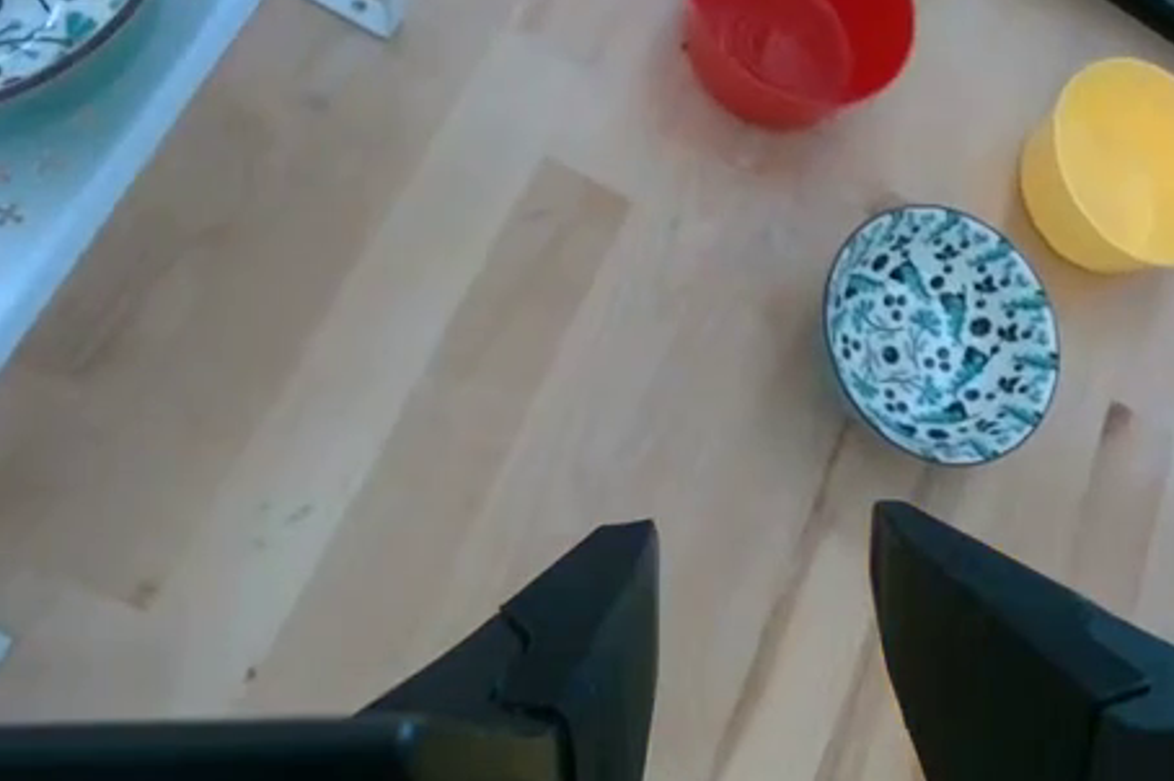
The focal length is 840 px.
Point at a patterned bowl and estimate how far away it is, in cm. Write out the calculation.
Position in the image: (939, 324)
Edges: (942, 208), (942, 461)
Size in pixels = 461 − 208 = 253 px
Actual size ≈ 11.7 cm
Distance from the camera = focal length × actual size / size in pixels = 840 × 11.7 / 253 = 38.8 cm
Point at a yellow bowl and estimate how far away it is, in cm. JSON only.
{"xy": [1128, 166], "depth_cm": 48.2}
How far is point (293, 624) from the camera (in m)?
0.33
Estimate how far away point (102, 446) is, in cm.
32.2
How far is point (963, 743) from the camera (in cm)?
7.9
